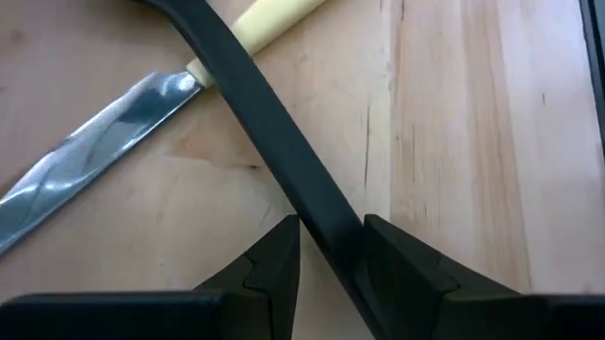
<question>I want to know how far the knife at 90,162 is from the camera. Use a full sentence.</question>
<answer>Along the camera's viewing axis, the knife at 90,162 is 10 cm out.</answer>
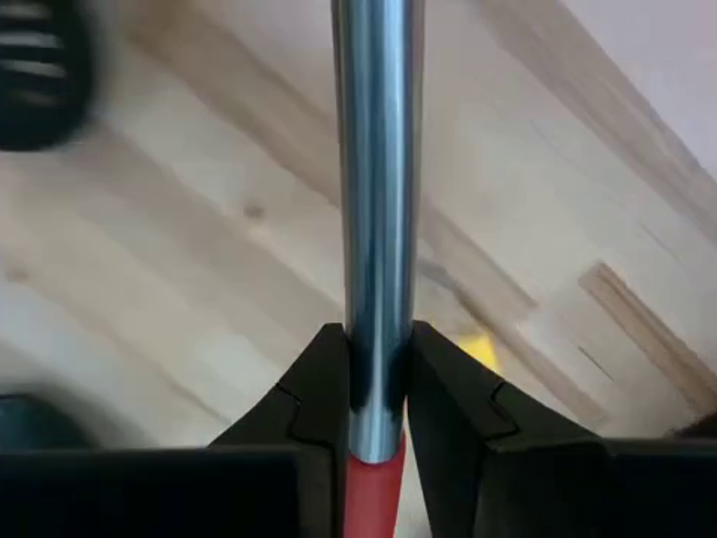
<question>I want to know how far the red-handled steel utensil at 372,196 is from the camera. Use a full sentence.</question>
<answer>Along the camera's viewing axis, the red-handled steel utensil at 372,196 is 8 cm out.</answer>
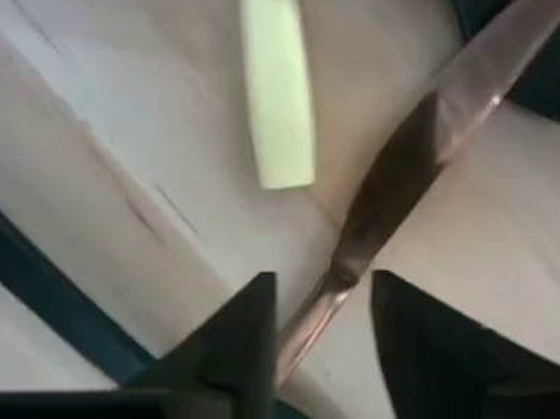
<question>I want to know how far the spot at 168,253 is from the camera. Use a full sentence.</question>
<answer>Along the camera's viewing axis, the spot at 168,253 is 17 cm out.</answer>
